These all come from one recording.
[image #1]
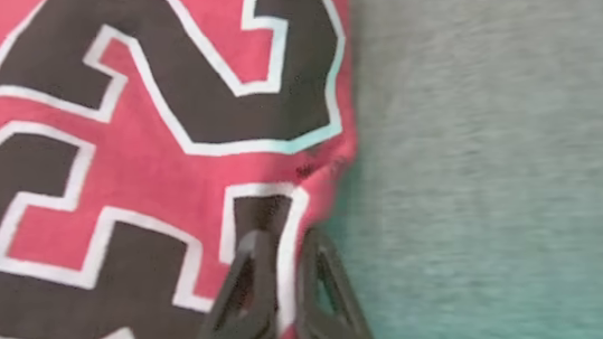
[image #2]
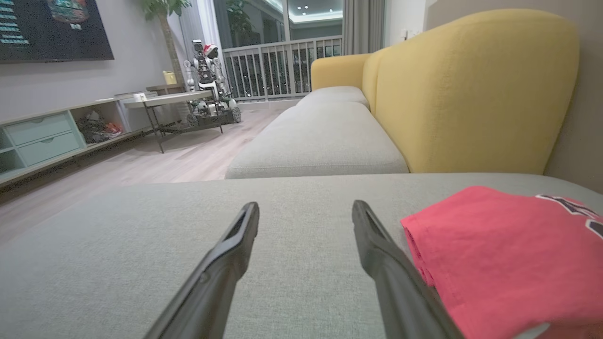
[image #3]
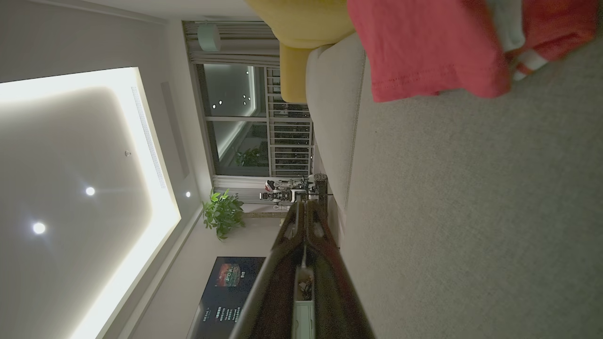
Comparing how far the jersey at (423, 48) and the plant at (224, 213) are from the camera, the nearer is the jersey.
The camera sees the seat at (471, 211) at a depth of 15.3 cm.
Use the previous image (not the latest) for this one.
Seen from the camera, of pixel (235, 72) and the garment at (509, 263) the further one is pixel (235, 72).
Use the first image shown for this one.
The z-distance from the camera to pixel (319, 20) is 11.4 cm.
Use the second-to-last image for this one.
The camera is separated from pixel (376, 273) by 7.8 cm.
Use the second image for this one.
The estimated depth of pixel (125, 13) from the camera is 268.5 cm.
